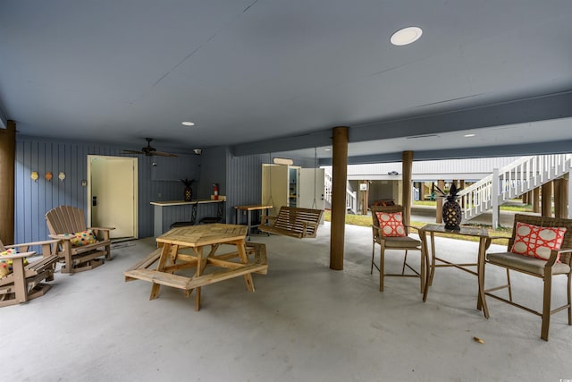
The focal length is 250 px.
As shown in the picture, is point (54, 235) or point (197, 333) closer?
point (197, 333)

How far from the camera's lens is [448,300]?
10.1 feet

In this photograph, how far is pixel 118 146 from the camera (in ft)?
20.0

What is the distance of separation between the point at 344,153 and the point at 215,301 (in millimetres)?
2972

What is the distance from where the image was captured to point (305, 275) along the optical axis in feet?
12.6

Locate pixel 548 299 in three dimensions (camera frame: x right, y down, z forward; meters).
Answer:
(2.41, 0.99, 2.27)

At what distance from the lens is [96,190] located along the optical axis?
20.8 feet

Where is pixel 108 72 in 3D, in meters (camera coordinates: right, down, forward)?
(-1.62, -1.07, 2.26)

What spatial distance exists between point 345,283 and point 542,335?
1.99m

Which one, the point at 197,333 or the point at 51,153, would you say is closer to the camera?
the point at 197,333

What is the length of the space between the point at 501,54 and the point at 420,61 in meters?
0.55

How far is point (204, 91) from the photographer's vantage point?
2.73 meters

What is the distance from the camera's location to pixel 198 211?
6645mm

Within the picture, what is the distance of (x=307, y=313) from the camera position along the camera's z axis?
2725 millimetres

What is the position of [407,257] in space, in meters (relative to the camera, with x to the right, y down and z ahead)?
(2.40, 1.30, 4.88)

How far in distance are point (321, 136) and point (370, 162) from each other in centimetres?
419

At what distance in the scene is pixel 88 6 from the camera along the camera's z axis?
54.0 inches

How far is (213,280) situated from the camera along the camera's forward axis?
270cm

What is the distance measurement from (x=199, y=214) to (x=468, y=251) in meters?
6.48

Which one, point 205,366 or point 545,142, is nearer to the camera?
point 205,366

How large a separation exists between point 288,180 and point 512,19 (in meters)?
6.04

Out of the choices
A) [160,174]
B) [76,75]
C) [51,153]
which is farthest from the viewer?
[160,174]

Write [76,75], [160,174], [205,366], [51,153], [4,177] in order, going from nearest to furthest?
1. [205,366]
2. [76,75]
3. [4,177]
4. [51,153]
5. [160,174]
